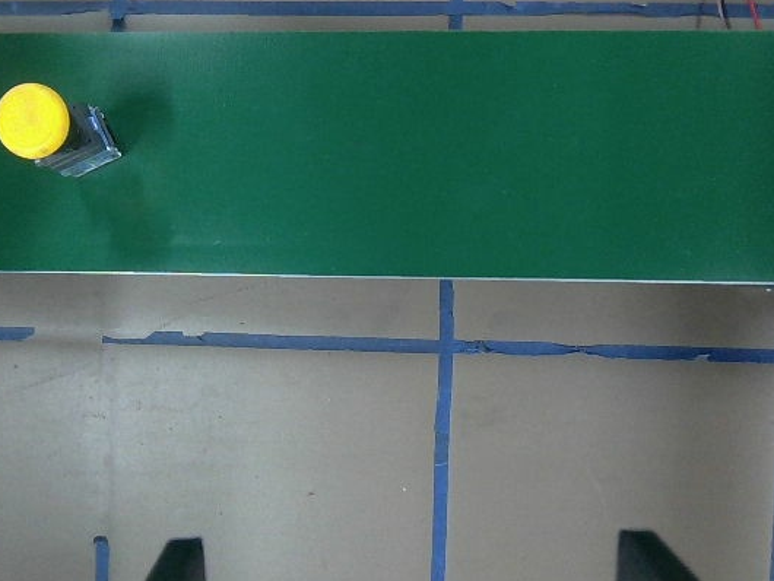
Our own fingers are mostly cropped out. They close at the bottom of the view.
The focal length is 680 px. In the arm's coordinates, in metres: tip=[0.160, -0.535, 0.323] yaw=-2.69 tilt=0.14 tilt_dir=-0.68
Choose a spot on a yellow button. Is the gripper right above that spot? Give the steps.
Yellow button: pixel (29, 118)
Going straight down, the gripper lands at: (403, 403)
Offset right in the image ~ -0.193 m
Offset up in the image ~ 0.167 m
Image right, in the arm's axes = (cos(yaw), sin(yaw)) = (cos(-2.69), sin(-2.69)) = (-0.900, -0.436)
Image up, in the arm's axes = (-sin(yaw), cos(yaw)) = (0.436, -0.900)
Move = offset right * image right + offset up * image up = -0.193 * (-0.900, -0.436) + 0.167 * (0.436, -0.900) = (0.247, -0.066) m
Goal = tip + move = (0.160, -0.535) + (0.247, -0.066) = (0.407, -0.601) m
Distance to move = sqrt(0.247**2 + (-0.066)**2) = 0.256 m
Lined up (within 0.02 m)? 0.256 >= 0.02, so no
